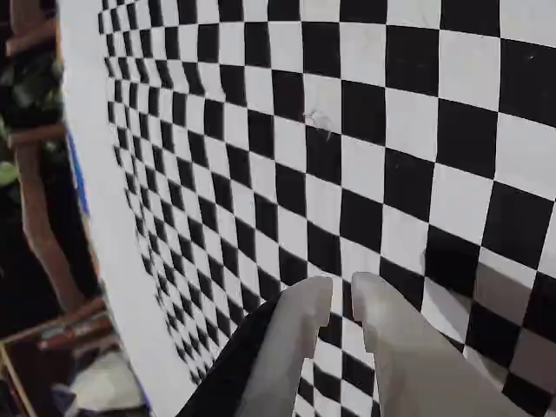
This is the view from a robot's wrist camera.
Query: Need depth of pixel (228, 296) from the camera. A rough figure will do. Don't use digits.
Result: Two hundred eighty-seven millimetres
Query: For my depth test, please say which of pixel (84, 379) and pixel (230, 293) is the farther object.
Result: Pixel (84, 379)
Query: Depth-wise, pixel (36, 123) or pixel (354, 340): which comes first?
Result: Pixel (354, 340)
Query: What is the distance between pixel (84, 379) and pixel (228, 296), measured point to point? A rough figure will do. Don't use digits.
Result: One thousand two hundred fifty-four millimetres
